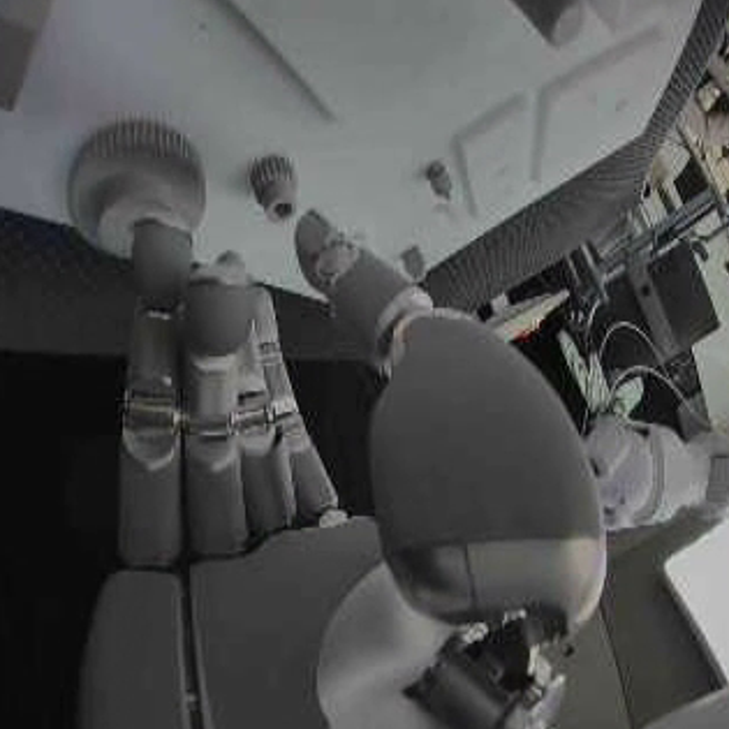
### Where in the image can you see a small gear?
(276, 188)

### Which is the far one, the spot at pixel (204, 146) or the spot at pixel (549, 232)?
the spot at pixel (549, 232)

